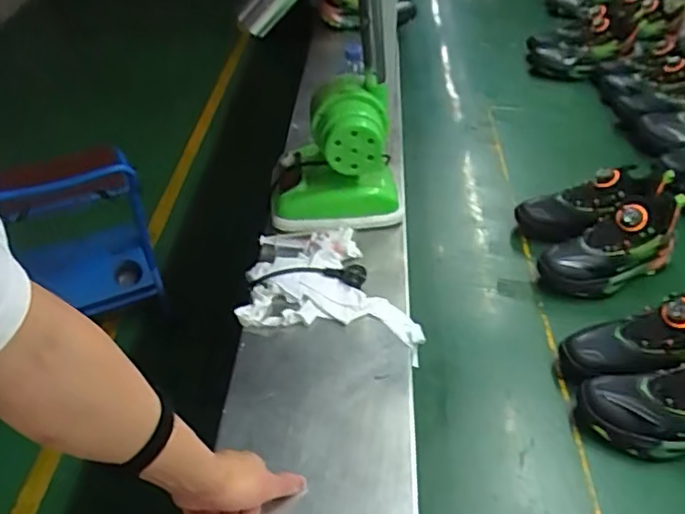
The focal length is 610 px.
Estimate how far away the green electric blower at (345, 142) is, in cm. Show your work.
Opposite edges: (337, 75), (336, 228)
Physical span ≈ 22.4 cm
Apparent span = √((337 − 336)² + (228 − 75)²) = 153 px
Depth = focal length × physical span / apparent span = 610 × 22.4 / 153 = 89.3 cm
